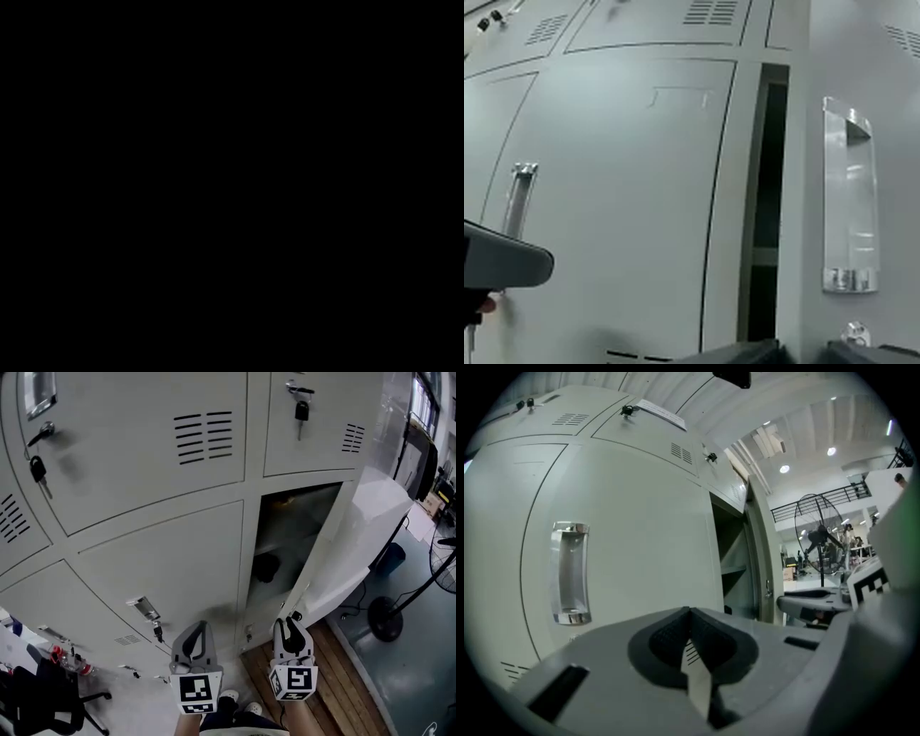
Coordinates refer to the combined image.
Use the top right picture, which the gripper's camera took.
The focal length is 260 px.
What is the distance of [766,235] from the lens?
0.219 metres

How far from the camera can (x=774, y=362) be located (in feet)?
0.291

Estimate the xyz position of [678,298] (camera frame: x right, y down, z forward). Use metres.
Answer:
(-0.015, 0.096, 0.213)

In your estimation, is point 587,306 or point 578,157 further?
point 578,157

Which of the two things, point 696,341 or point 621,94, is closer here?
point 696,341

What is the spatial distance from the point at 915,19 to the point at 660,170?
0.460 metres

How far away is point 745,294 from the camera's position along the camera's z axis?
203mm

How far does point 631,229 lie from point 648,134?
9.6 cm

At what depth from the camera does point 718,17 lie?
13.40 inches

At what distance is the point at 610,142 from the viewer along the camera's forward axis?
0.290m

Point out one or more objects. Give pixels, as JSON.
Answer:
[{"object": "small round lock", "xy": [856, 334]}, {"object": "recessed chrome handle", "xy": [847, 198]}]

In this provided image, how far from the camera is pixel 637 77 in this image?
1.050ft

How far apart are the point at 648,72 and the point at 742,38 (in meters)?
0.122

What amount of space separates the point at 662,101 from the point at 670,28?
0.129 metres

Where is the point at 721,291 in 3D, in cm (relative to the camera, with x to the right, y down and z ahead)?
(2.0, 9.1, 20.6)

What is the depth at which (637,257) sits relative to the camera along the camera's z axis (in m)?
0.236

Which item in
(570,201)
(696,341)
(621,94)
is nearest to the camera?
(696,341)

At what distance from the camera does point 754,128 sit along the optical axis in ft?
0.853
